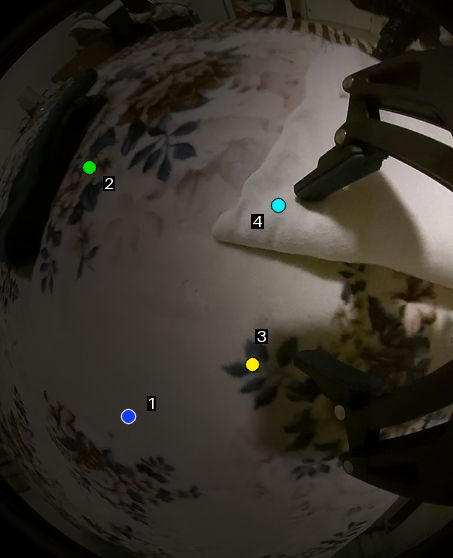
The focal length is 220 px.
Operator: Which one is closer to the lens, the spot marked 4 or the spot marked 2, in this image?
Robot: the spot marked 4
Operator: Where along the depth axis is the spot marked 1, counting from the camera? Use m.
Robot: 0.135 m
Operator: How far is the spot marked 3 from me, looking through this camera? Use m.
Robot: 0.131 m
